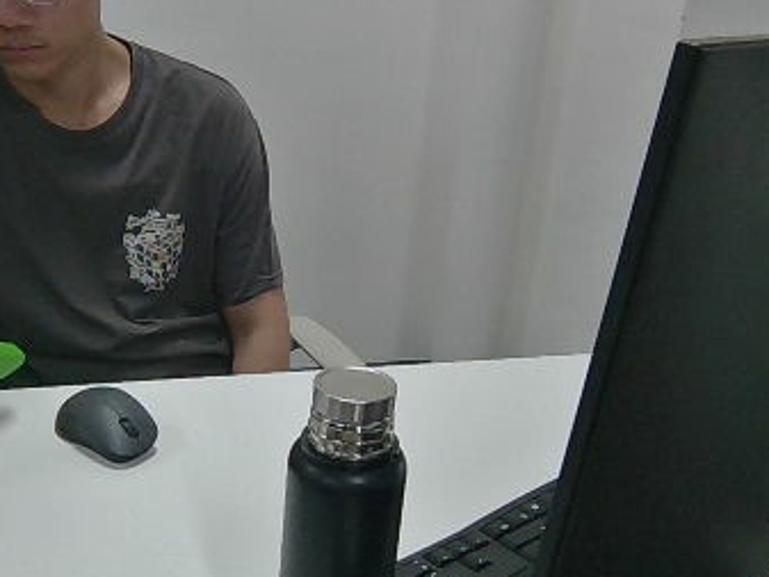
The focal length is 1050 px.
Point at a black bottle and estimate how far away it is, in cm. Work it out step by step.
Position in the image: (345, 461)
Edge pixels: (284, 542), (395, 551)
Span in the image = √((395 − 284)² + (551 − 542)²) = 111 px
Actual span ≈ 6.6 cm
Distance = focal length × actual span ÷ span in the image = 1050 × 6.6 ÷ 111 = 62.4 cm
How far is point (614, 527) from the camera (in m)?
0.47
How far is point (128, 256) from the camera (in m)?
1.25
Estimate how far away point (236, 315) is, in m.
1.32
